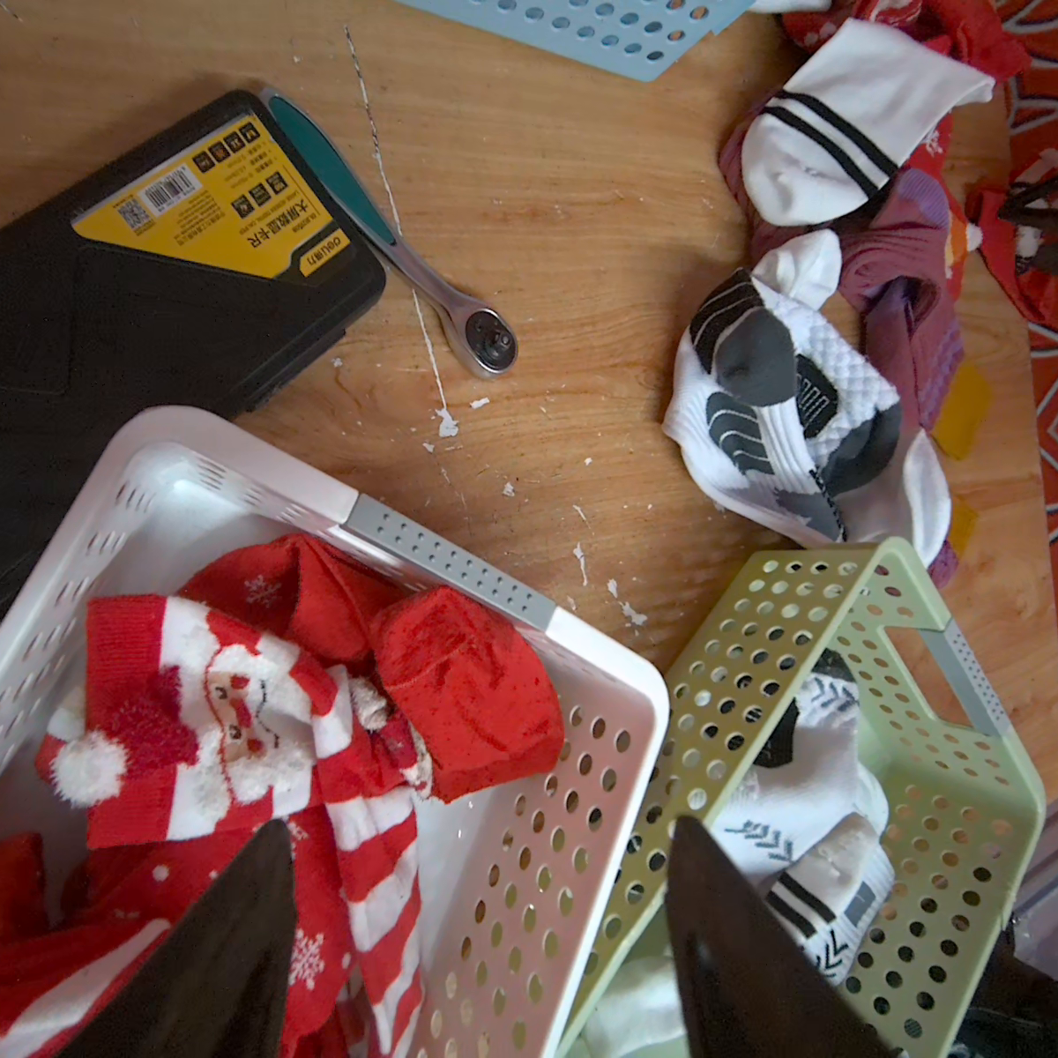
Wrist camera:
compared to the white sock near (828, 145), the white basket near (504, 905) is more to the left in this shot.
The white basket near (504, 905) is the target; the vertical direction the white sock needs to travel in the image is down.
